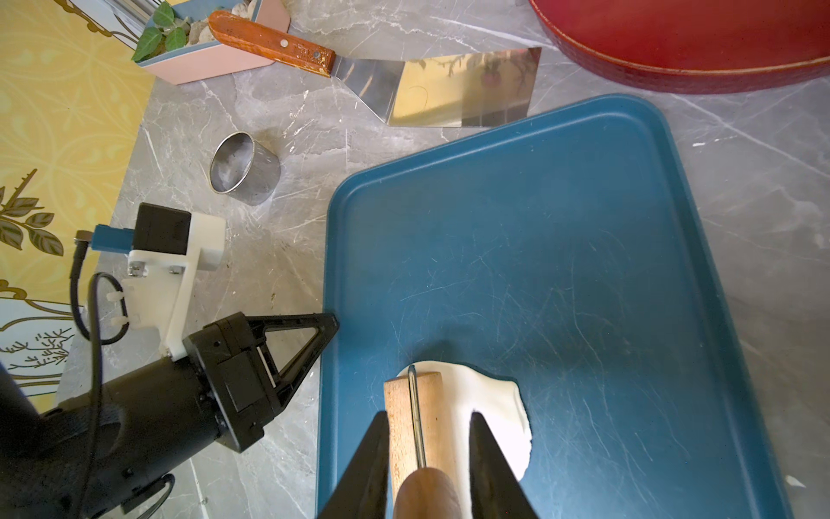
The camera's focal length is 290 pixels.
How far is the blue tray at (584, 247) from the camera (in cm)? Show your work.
Actual size ≈ 26.7 cm
Opposite edges: (324, 306), (726, 306)
Size in pixels = 726 − 324 = 402 px
Depth = focal length × actual size / size in pixels = 290 × 26.7 / 402 = 19.3 cm
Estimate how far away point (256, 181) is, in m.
0.30
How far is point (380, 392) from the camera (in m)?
0.22
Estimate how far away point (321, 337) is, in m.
0.23
